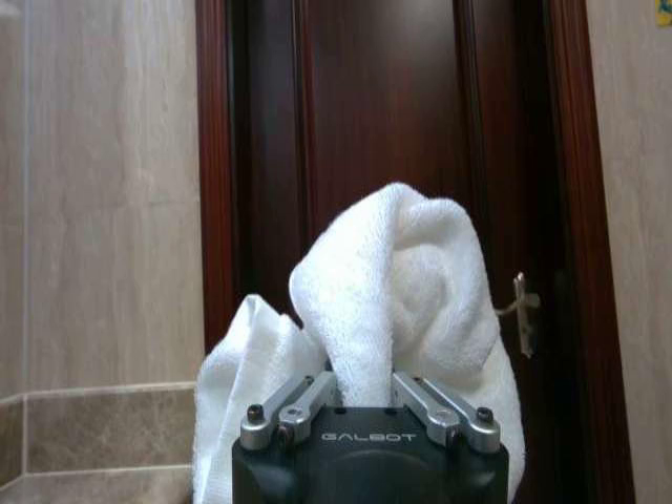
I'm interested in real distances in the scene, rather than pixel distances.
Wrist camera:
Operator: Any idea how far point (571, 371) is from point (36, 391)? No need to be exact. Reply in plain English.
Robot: About 113 cm.
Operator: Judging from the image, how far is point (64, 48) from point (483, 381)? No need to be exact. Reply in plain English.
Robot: Roughly 101 cm.
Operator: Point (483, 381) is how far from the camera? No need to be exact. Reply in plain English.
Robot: 22 cm from the camera.
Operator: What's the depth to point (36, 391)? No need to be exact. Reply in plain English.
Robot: It's about 71 cm away.
